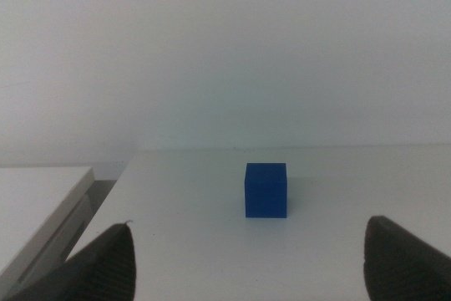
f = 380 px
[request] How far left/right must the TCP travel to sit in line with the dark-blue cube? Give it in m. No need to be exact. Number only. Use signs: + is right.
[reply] +0.03
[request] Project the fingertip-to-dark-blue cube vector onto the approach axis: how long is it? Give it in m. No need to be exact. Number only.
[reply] 0.29
